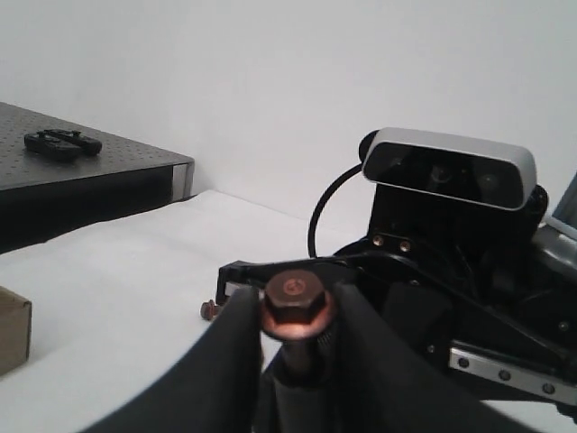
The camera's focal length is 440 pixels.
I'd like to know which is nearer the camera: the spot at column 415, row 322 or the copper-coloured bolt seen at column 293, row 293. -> The copper-coloured bolt seen at column 293, row 293 is the nearer one.
